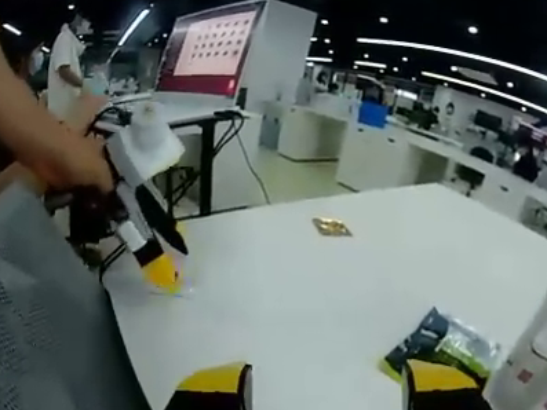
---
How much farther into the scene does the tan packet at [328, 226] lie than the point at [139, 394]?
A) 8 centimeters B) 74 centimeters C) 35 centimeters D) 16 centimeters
C)
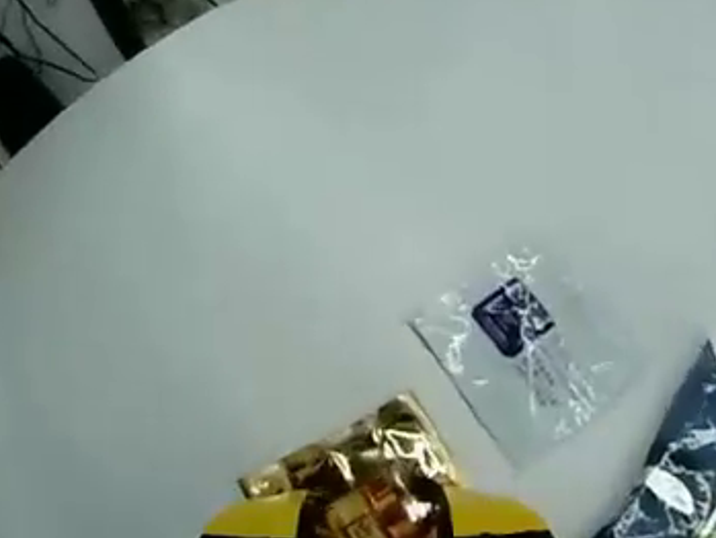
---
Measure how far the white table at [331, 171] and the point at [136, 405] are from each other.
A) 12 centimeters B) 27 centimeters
A)
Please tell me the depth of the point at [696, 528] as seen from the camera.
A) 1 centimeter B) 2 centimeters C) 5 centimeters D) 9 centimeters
D)
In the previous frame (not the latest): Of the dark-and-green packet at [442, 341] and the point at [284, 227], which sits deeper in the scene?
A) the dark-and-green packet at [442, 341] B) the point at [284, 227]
B)
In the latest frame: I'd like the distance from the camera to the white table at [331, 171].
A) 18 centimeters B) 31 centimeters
A)
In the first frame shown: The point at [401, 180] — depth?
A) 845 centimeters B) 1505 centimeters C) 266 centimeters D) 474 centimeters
C)
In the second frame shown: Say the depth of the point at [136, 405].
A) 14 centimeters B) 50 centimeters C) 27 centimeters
A)
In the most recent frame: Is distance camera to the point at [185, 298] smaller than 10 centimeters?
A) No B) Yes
A)
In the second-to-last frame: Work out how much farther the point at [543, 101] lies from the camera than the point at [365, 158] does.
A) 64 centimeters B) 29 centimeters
A)
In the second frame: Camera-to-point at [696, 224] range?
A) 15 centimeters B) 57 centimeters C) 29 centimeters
A)
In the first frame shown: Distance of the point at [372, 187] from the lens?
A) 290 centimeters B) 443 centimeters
A)
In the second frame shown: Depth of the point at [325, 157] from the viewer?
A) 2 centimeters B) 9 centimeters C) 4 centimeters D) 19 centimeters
D)
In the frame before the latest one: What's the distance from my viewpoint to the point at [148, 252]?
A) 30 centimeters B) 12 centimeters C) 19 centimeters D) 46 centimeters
A)
